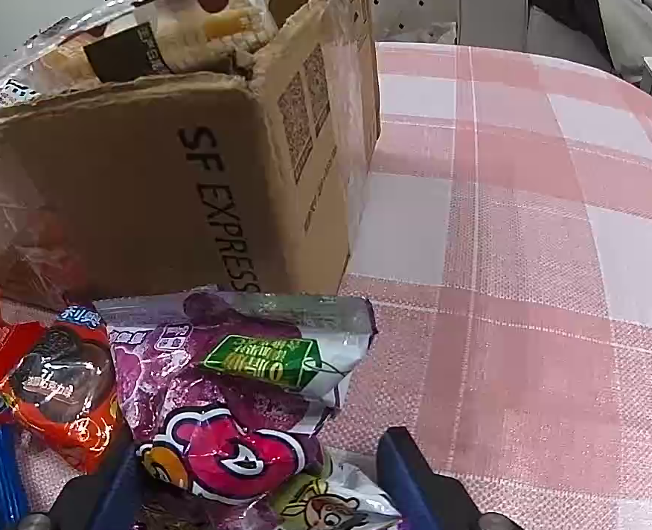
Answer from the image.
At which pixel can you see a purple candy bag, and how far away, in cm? (x=242, y=404), 10 cm
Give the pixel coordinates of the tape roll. Not in the image
